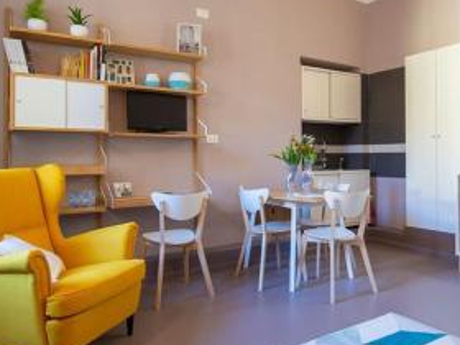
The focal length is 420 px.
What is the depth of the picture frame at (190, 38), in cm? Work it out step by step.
Opposite edges: (189, 23), (189, 53)
Physical size ≈ 28.5 cm
Size in the image = 53 - 23 = 30 px
Distance from the camera = focal length × physical size / size in the image = 420 × 28.5 / 30 = 399.0 cm
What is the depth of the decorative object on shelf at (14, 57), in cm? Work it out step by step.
Opposite edges: (12, 38), (20, 73)
Physical size ≈ 26.8 cm
Size in the image = √((20 - 12)² + (73 - 38)²) = 36 px
Distance from the camera = focal length × physical size / size in the image = 420 × 26.8 / 36 = 312.7 cm
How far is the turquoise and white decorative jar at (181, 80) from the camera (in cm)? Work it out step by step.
Opposite edges: (167, 80), (191, 80)
Physical size ≈ 22.2 cm
Size in the image = 191 - 167 = 24 px
Distance from the camera = focal length × physical size / size in the image = 420 × 22.2 / 24 = 388.5 cm
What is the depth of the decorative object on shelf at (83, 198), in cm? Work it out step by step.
Opposite edges: (66, 199), (97, 197)
Physical size ≈ 24.6 cm
Size in the image = √((97 - 66)² + (199 - 197)²) = 31 px
Distance from the camera = focal length × physical size / size in the image = 420 × 24.6 / 31 = 333.3 cm
